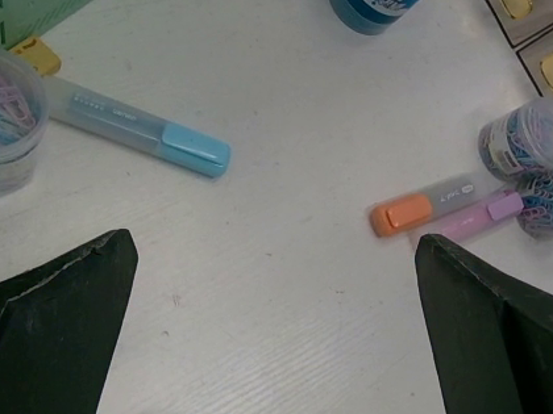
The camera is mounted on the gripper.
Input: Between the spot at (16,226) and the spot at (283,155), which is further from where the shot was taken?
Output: the spot at (283,155)
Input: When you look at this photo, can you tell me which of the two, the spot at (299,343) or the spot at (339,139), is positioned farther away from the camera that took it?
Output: the spot at (339,139)
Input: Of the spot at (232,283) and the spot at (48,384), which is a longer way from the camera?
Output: the spot at (232,283)
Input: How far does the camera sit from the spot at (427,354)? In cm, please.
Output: 36.9 centimetres
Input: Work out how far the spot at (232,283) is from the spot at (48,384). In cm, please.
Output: 22.2 centimetres
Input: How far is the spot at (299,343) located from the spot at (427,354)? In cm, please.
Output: 10.2 centimetres
